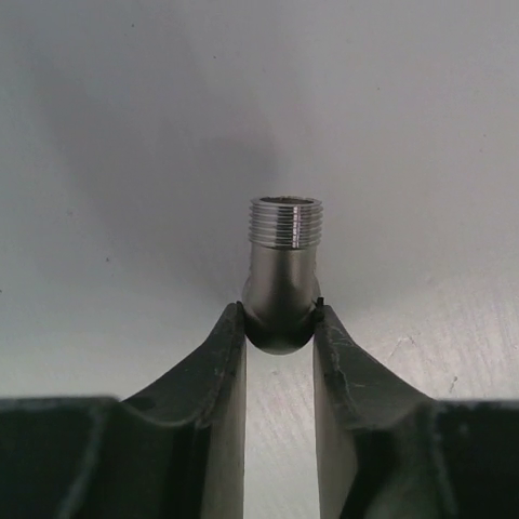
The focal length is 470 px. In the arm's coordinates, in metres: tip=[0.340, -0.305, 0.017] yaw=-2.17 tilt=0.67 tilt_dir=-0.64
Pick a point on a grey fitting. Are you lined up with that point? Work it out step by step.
Grey fitting: at (287, 216)
Spot straight below the gripper: (283, 316)
Error right in the image ≈ 0.001 m
Error up in the image ≈ 0.034 m
Image right, in the arm's axes = (cos(yaw), sin(yaw)) = (cos(-2.17), sin(-2.17)) = (-0.564, -0.826)
Image up, in the arm's axes = (-sin(yaw), cos(yaw)) = (0.826, -0.564)
Move = error right × image right + error up × image up = 0.001 × (-0.564, -0.826) + 0.034 × (0.826, -0.564) = (0.028, -0.020) m
Goal = tip + move = (0.340, -0.305) + (0.028, -0.020) = (0.368, -0.325) m
Distance to move = √(0.028² + (-0.020)²) = 0.034 m
Lined up (within 0.02 m)? 0.034 ≥ 0.02, so no
